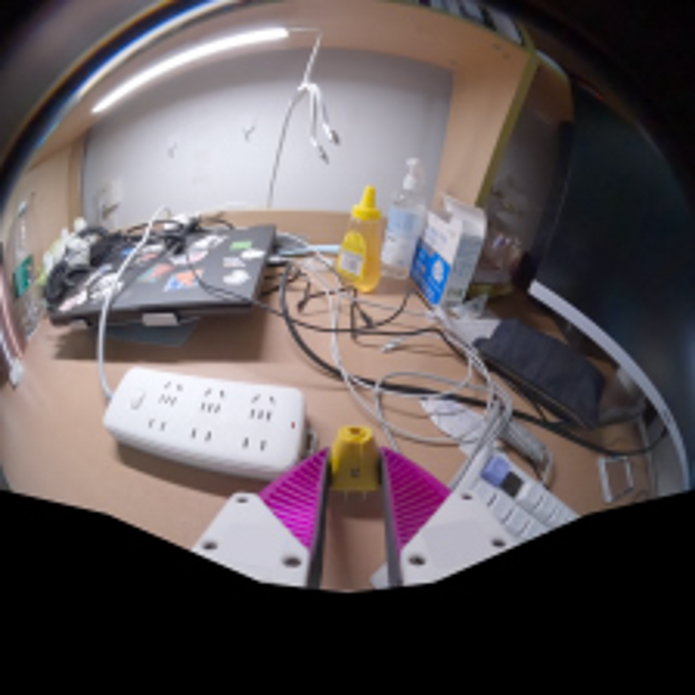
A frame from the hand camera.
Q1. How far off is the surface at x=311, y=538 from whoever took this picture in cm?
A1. 7.2cm.

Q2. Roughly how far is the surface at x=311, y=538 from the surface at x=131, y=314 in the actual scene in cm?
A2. 28.3cm.

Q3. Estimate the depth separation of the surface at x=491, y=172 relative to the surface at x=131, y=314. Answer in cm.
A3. 5.1cm.

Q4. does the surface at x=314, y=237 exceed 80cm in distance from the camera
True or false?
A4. False.

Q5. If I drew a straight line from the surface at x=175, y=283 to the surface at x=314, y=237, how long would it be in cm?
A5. 28.8cm.

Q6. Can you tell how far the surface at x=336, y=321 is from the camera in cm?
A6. 33.0cm.

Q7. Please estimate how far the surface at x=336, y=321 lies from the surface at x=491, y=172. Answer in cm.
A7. 30.0cm.

